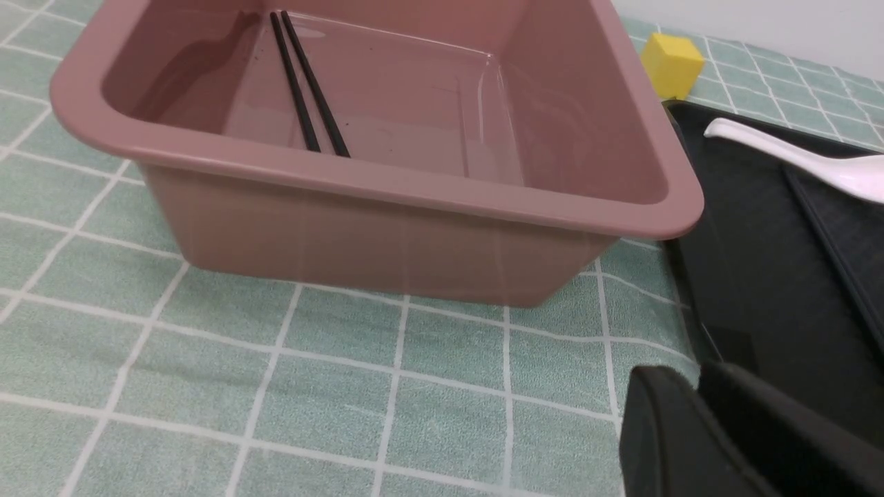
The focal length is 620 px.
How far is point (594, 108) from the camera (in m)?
0.301
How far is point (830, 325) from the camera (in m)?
0.330
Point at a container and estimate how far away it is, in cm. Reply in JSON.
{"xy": [516, 164], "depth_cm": 36.3}
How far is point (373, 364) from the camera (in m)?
0.244
